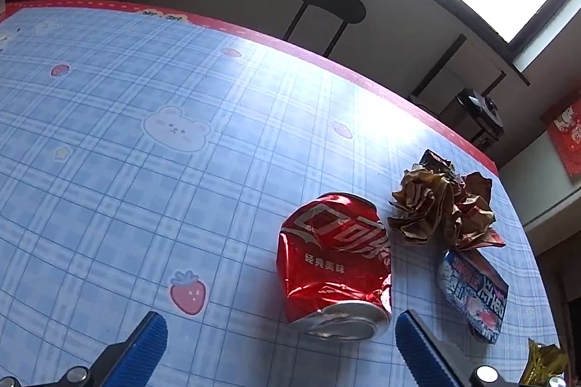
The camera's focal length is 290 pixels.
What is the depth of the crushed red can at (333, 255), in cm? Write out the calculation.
True size ≈ 10.1 cm
Edge pixels: (332, 192), (335, 338)
Size in pixels = √((335 − 332)² + (338 − 192)²) = 146 px
Distance from the camera = focal length × true size / size in pixels = 290 × 10.1 / 146 = 20.1 cm
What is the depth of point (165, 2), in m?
0.831
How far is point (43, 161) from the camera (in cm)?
18.1
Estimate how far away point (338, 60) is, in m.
1.146
